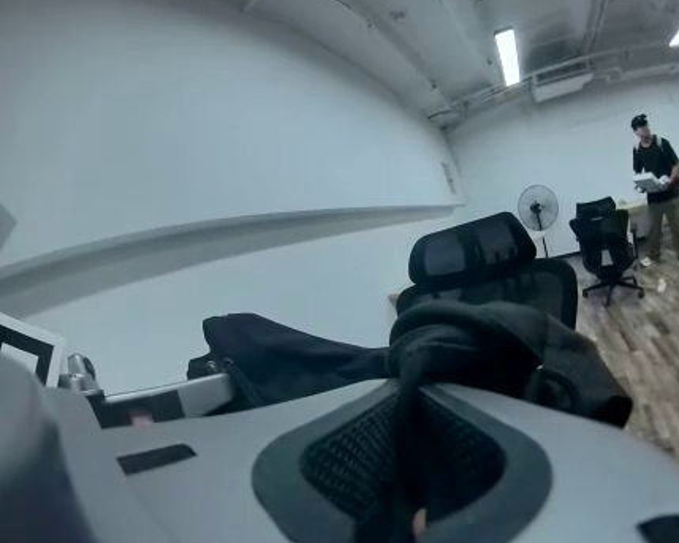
<question>What's the distance from my viewpoint to pixel (307, 224)? Use meters. Return JSON.</question>
<answer>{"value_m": 1.56}</answer>
<question>Depth reading at pixel (554, 263)? Use meters. Return JSON.</question>
<answer>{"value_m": 0.43}</answer>
<question>Pixel (504, 155) — depth? Use meters. Return JSON.</question>
<answer>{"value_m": 3.09}</answer>
<question>Which object has the greater depth, pixel (388, 244) or pixel (379, 339)? Return JSON.</question>
<answer>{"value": "pixel (388, 244)"}</answer>
